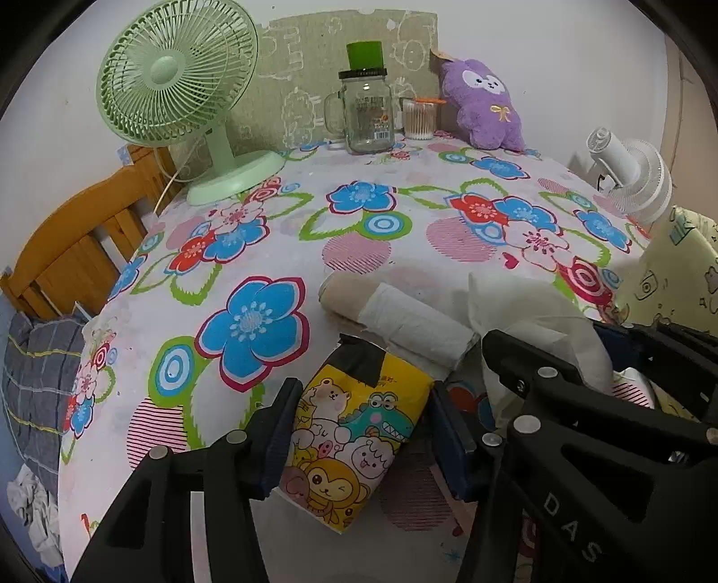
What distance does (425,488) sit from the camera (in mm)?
102

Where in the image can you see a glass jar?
[368,112]

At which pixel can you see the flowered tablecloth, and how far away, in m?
(251,250), 0.231 m

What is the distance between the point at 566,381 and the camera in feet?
0.208

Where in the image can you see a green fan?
(180, 89)

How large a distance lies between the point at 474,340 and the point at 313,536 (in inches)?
4.84

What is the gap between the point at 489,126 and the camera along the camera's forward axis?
350 millimetres

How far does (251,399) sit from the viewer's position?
139mm

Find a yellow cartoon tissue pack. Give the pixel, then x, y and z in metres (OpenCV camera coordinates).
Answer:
[354,430], at (-0.003, 0.044, 0.097)

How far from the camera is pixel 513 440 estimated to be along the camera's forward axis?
0.050 m

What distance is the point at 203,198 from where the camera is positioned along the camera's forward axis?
0.333m

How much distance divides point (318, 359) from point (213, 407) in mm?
70

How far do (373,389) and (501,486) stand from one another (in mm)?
64

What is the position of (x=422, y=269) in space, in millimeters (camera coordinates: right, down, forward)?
(43, -31, 191)

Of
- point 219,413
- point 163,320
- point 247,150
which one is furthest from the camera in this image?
point 247,150

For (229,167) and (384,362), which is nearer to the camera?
(384,362)

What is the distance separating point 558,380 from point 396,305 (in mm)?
97

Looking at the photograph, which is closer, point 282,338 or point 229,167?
point 282,338

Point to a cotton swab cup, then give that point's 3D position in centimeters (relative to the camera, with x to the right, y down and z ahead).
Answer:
[420,118], at (10.3, -34.3, 39.1)

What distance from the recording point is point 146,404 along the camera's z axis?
13.8cm

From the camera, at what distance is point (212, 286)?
206 millimetres

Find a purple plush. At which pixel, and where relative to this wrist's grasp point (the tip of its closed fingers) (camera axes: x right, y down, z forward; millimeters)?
(484, 107), offset (210, -386, 207)

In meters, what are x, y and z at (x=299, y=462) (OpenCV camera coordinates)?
(-0.023, 0.056, 0.092)
